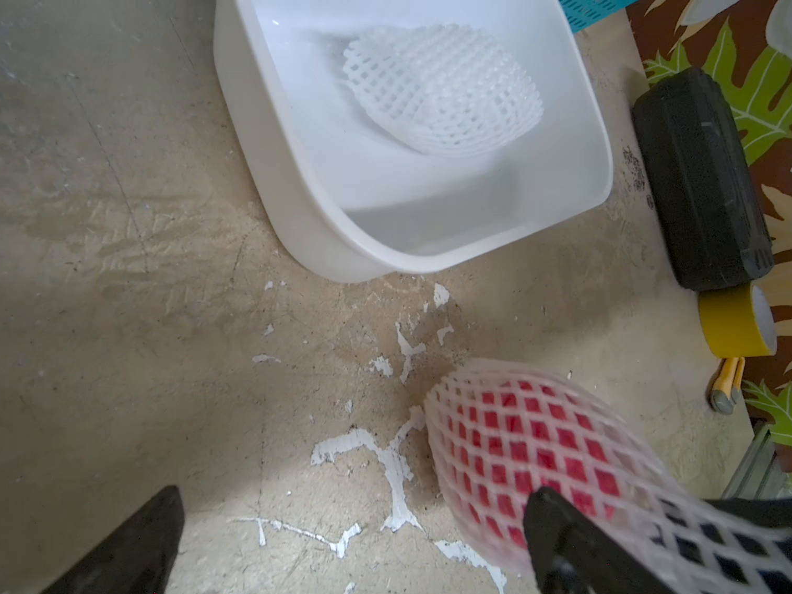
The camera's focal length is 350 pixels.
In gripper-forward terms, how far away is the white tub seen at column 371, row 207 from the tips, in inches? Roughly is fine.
6 inches from the fingertips.

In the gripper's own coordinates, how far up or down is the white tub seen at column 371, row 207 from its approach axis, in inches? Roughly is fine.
It's 2 inches up.

